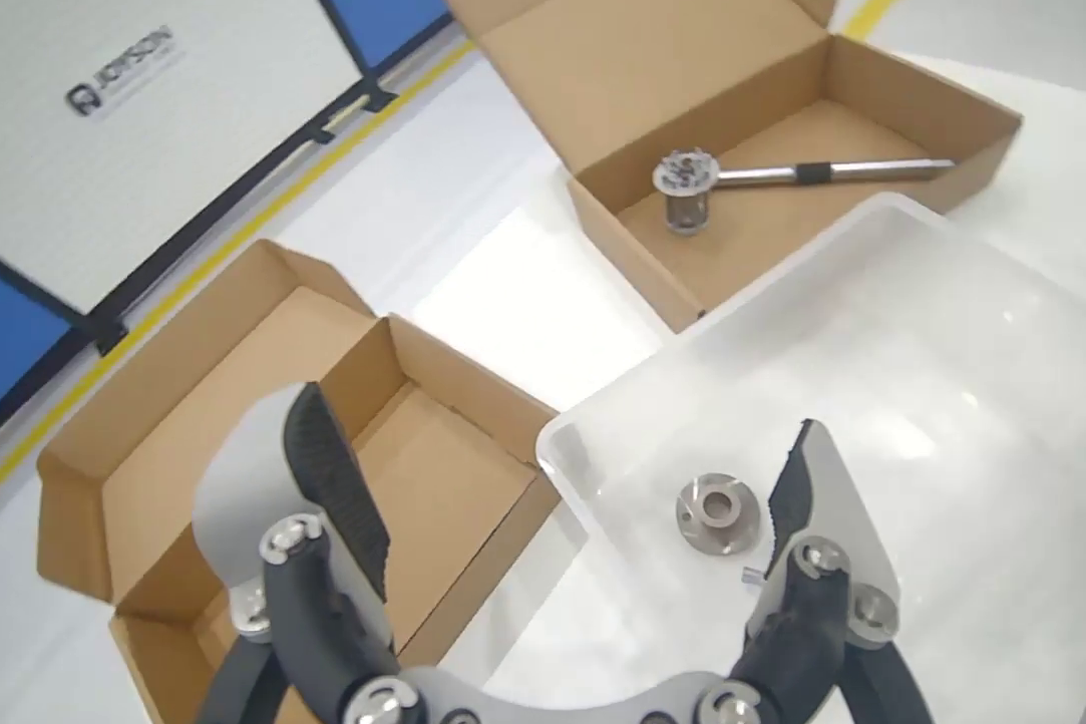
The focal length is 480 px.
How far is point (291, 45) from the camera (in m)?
1.753
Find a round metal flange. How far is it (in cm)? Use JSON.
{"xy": [720, 513], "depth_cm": 32.6}
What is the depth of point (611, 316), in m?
0.438
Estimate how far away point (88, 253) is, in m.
1.587
